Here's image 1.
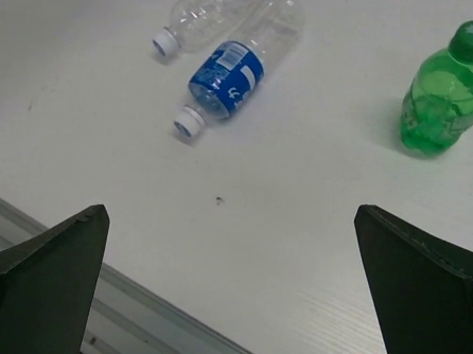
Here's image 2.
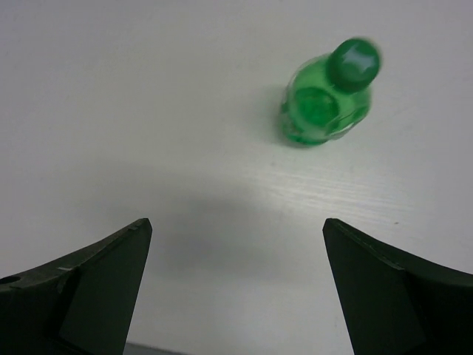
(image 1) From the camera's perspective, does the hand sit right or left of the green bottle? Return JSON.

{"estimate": "left"}

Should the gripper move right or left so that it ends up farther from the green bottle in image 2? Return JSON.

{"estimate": "left"}

